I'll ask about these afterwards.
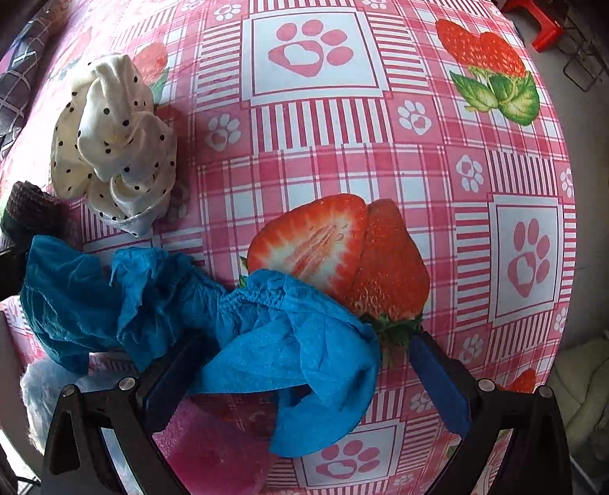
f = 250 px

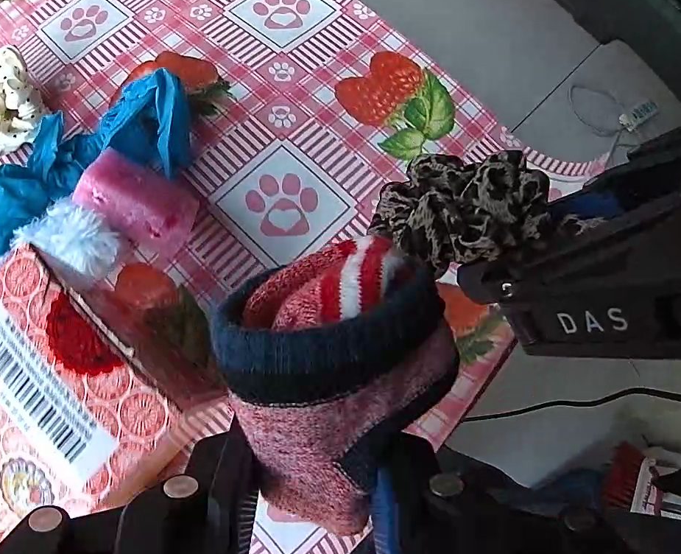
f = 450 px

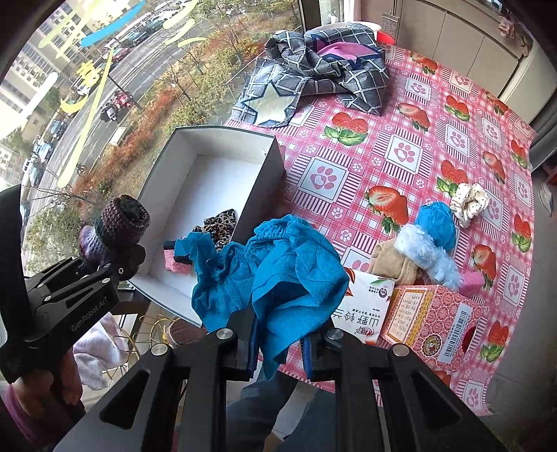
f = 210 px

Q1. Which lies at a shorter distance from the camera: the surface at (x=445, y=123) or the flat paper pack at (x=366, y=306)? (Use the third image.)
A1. The flat paper pack at (x=366, y=306)

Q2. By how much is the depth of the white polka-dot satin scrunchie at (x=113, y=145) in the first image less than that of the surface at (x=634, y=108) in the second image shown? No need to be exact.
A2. 101 centimetres

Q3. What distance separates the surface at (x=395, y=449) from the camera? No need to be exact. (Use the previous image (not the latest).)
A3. ~9 centimetres

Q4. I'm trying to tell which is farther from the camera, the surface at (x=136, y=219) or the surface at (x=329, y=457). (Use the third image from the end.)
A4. The surface at (x=329, y=457)

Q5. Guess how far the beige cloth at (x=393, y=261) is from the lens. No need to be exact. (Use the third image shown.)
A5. ~28 centimetres

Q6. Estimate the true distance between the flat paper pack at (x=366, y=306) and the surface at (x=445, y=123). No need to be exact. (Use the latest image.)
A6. ~46 centimetres

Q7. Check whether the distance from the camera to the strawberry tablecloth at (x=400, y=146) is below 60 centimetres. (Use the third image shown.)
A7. Yes

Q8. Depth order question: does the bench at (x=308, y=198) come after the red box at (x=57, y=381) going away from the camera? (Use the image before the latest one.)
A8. Yes

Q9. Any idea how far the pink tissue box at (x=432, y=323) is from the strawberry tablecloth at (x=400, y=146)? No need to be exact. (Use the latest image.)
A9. ~33 centimetres

